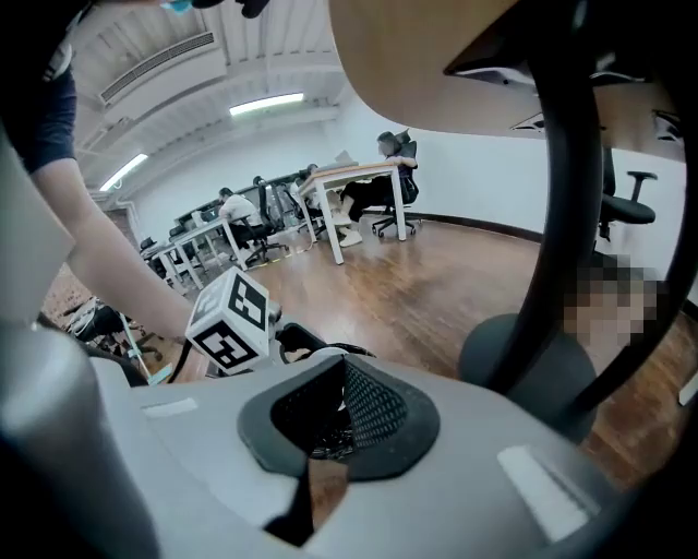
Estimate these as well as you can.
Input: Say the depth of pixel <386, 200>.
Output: 1.422 metres
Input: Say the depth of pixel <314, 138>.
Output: 2.685 metres
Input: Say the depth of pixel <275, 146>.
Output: 2.524 metres
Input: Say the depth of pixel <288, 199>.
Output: 3.217 metres
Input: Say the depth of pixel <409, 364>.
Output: 0.491 metres
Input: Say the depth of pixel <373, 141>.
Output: 1.981 metres
